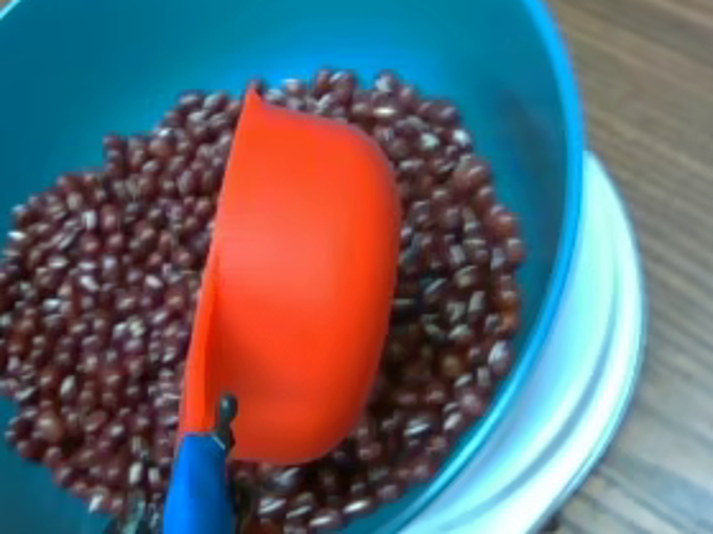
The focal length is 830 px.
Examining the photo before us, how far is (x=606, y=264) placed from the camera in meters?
0.204

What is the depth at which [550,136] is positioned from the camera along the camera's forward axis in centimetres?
16.3

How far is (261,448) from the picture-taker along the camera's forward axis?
0.126 m

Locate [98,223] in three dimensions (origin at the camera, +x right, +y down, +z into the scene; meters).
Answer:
(-0.073, -0.012, 0.225)

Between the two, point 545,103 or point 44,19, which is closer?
point 545,103

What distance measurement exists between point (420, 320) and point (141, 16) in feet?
0.366

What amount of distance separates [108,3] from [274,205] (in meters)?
0.127

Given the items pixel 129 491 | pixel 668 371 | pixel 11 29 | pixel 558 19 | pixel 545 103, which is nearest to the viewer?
pixel 545 103

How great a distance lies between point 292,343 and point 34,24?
142 mm

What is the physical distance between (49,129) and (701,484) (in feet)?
0.635

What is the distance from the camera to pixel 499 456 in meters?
0.192

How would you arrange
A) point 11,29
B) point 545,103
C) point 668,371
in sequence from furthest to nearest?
point 668,371 → point 11,29 → point 545,103

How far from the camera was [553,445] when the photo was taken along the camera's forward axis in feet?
0.654

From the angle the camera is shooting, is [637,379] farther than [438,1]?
Yes

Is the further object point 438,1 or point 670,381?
point 670,381

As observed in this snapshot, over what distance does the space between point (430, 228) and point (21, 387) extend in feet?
0.365

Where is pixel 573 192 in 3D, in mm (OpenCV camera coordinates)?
(34, -12, 143)

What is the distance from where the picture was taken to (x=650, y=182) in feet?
0.823

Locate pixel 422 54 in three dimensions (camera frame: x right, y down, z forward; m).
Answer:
(0.016, -0.054, 0.215)

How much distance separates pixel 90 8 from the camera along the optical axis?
215 millimetres

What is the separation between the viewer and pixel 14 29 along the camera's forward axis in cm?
20.9

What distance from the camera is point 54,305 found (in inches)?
8.61

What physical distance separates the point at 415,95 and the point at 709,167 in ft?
0.287
